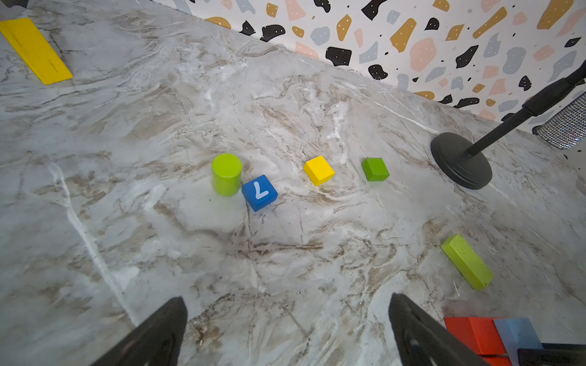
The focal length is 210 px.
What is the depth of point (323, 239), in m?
0.242
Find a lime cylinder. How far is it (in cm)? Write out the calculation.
Position in the image: (226, 164)
Endpoints: (227, 153), (227, 196)
Size in the image = 196 - 153 = 43 px
True size ≈ 4.5 cm
Depth = focal length · true size / size in the image = 210 · 4.5 / 43 = 22.0 cm
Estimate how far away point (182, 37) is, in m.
0.347
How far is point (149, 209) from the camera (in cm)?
20.8
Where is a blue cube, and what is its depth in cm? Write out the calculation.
Position in the image: (259, 192)
Endpoints: (246, 200), (271, 185)
Size in the image = √((271 - 246)² + (200 - 185)²) = 29 px
True size ≈ 3.2 cm
Depth = focal length · true size / size in the image = 210 · 3.2 / 29 = 23.2 cm
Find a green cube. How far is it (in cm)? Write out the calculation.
Position in the image: (373, 164)
Endpoints: (370, 158), (379, 180)
Size in the image = √((379 - 370)² + (180 - 158)²) = 24 px
True size ≈ 3.4 cm
Depth = focal length · true size / size in the image = 210 · 3.4 / 24 = 29.8 cm
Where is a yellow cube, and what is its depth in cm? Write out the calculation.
Position in the image: (318, 169)
Endpoints: (311, 159), (326, 181)
Size in the image = √((326 - 311)² + (181 - 159)²) = 27 px
True size ≈ 3.4 cm
Depth = focal length · true size / size in the image = 210 · 3.4 / 27 = 26.4 cm
